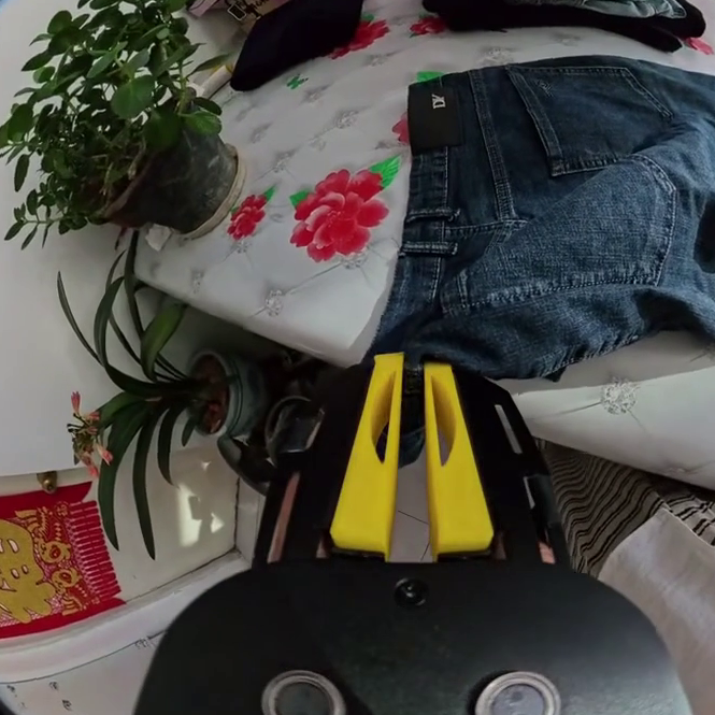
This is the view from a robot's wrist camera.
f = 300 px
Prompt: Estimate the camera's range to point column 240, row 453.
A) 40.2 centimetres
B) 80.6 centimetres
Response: B

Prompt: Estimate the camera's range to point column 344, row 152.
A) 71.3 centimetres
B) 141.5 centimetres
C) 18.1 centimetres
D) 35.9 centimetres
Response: D

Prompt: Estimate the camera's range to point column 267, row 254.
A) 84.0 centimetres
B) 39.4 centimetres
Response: B

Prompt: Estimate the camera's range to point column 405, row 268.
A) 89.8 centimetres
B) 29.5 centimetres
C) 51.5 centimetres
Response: B

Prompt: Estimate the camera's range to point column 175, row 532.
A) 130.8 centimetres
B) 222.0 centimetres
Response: A

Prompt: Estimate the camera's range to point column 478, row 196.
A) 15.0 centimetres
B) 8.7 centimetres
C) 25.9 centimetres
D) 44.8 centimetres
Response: C

